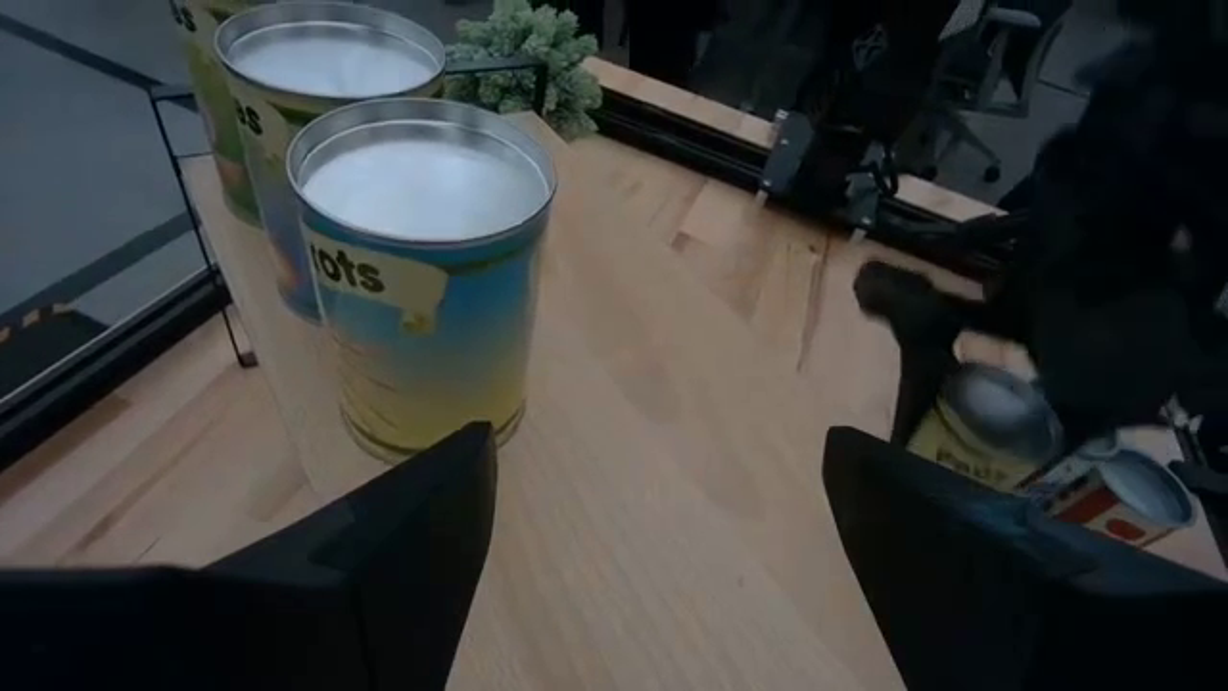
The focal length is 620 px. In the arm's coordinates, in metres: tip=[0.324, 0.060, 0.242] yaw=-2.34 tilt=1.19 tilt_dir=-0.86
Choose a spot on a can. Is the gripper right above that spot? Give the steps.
Can: at (419, 173)
Where the gripper would land: (579, 679)
Error right in the picture ≈ -0.064 m
Error up in the picture ≈ 0.087 m
Picture right, in the arm's axes = (cos(yaw), sin(yaw)) = (cos(-2.34), sin(-2.34)) = (-0.696, -0.718)
Picture up, in the arm's axes = (-sin(yaw), cos(yaw)) = (0.718, -0.696)
Move = error right * picture right + error up * picture up = -0.064 * (-0.696, -0.718) + 0.087 * (0.718, -0.696) = (0.107, -0.015) m
New position = tip + move = (0.324, 0.060) + (0.107, -0.015) = (0.431, 0.045) m
Distance to move = sqrt(0.107^2 + (-0.015)^2) = 0.108 m
Lined up (within 0.02 m)? 0.108 >= 0.02, so no
